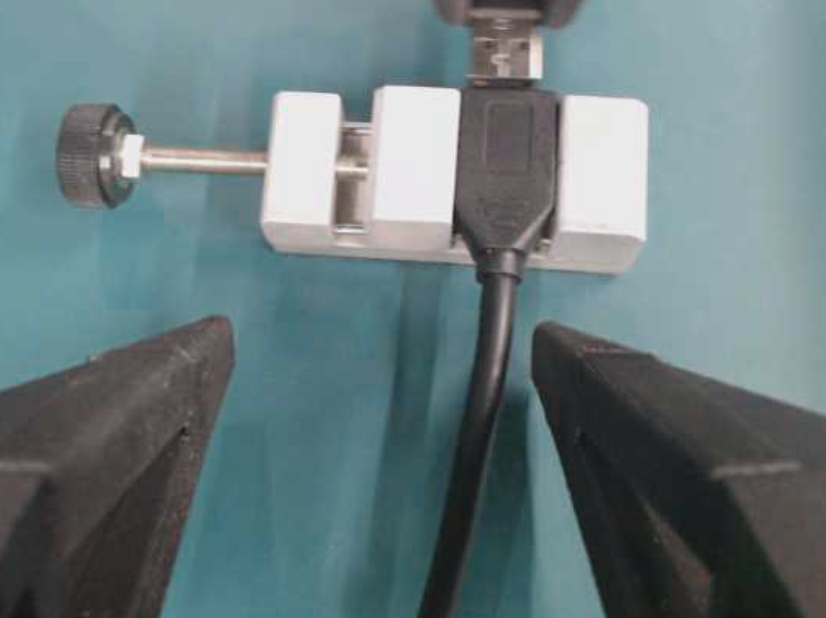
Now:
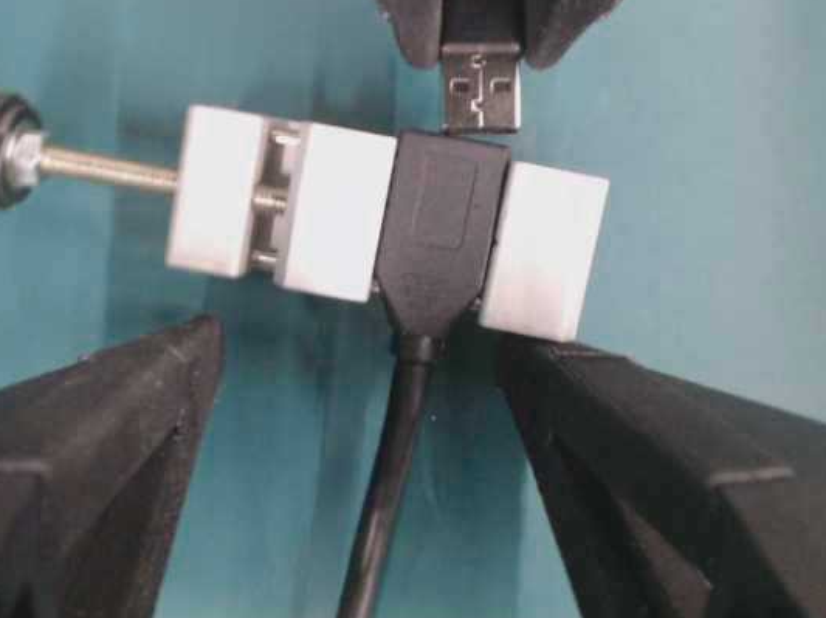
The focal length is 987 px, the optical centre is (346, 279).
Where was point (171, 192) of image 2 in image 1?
[261, 171]
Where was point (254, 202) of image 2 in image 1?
[337, 170]
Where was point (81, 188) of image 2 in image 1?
[176, 179]
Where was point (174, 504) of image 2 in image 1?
on the gripper
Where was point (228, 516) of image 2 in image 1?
[295, 476]
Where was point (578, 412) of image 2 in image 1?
on the gripper
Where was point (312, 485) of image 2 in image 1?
[376, 450]
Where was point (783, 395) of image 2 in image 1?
[823, 383]
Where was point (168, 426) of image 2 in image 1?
on the gripper
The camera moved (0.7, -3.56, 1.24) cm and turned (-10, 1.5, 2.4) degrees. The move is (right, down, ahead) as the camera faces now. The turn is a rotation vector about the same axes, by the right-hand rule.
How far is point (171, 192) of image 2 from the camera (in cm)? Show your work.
Match in image 1: (261, 171)
Lens distortion: small
Corrected for the turn = (261, 171) rotated by (10, -1.5, -2.4) degrees = (223, -5)
Shift in y = -5 - 192 = -197 px
Pixels from centre = -5 - 279 = -284 px
Depth = (focal length * move down - pixels from centre * move ahead) / shift = (987 * (-3.56) - (-284) * 1.24) / (-197) = (-3513.72 - (-352.16)) / (-197) = -3161.56 / (-197) = 16.0 cm
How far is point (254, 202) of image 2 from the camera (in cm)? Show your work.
Match in image 1: (337, 170)
Lens distortion: small
Corrected for the turn = (337, 170) rotated by (10, -1.5, -2.4) degrees = (302, -9)
Shift in y = -9 - 202 = -211 px
Pixels from centre = -9 - 279 = -288 px
Depth = (focal length * move down - pixels from centre * move ahead) / shift = (987 * (-3.56) - (-288) * 1.24) / (-211) = (-3513.72 - (-357.12)) / (-211) = -3156.6 / (-211) = 15.0 cm
